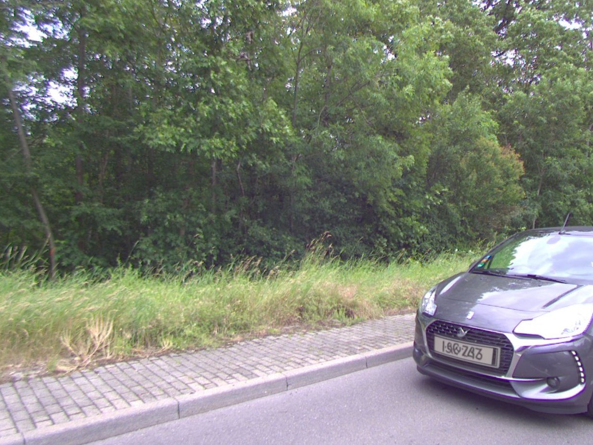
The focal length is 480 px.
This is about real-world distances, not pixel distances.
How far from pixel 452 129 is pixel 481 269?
1257 centimetres

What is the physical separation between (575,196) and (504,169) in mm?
6034

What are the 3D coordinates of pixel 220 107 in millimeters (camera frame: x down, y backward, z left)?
(-2293, -10112, 1554)

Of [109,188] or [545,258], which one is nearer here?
[545,258]

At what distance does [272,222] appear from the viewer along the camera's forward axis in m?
13.7

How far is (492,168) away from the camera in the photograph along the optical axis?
51.4 feet

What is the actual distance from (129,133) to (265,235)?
407 cm

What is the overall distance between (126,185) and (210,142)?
3.12 metres

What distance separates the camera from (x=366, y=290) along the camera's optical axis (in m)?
7.54

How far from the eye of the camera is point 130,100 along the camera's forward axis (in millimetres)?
13141

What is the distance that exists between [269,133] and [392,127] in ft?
13.7

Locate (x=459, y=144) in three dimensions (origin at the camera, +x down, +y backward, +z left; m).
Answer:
(-2.50, -15.66, -5.41)

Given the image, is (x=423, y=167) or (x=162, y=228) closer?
(x=162, y=228)

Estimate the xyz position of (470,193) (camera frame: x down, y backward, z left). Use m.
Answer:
(-0.95, -15.95, -5.89)

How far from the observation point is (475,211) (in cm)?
1635

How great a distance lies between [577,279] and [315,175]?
411 inches

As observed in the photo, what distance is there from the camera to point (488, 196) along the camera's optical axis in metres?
15.9

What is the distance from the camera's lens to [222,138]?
1029cm

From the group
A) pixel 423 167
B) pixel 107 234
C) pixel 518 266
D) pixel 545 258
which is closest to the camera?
pixel 518 266

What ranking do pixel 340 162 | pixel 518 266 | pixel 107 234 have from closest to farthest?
1. pixel 518 266
2. pixel 107 234
3. pixel 340 162

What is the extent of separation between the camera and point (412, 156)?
15.1m

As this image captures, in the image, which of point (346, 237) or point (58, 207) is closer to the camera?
point (58, 207)

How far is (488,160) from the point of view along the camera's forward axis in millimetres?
16005
